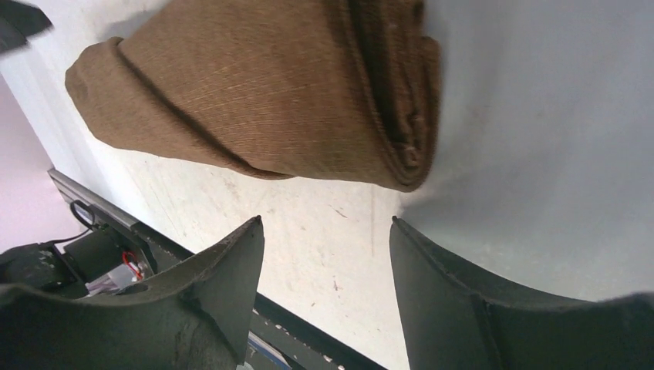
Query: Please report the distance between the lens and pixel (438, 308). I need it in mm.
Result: about 85 mm
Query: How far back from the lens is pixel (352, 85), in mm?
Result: about 94 mm
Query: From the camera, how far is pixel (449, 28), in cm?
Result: about 10.1 cm
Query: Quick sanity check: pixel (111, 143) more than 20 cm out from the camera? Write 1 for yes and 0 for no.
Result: 1
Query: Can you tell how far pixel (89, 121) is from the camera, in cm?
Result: about 24.3 cm
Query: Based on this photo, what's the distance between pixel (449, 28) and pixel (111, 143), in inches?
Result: about 9.7 in
